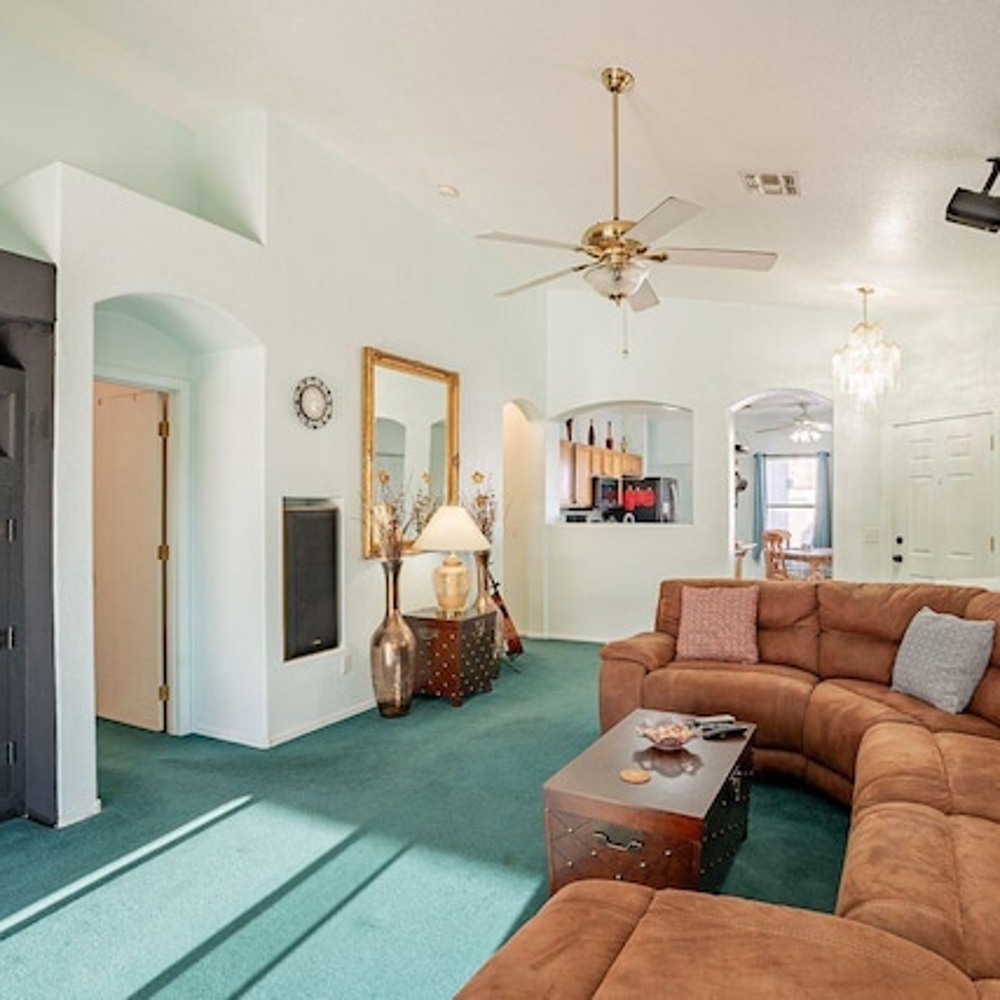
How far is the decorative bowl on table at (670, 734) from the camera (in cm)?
276.6
